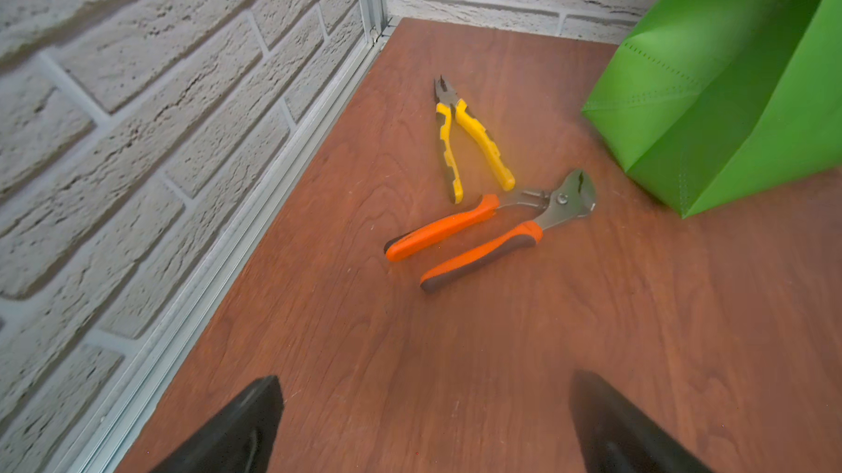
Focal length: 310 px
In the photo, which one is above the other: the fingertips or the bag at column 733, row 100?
The bag at column 733, row 100
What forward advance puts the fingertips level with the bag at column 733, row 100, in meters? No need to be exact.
About 0.16 meters
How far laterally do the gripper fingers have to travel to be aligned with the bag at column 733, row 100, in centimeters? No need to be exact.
Right by 21 centimeters
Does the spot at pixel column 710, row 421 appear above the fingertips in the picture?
No
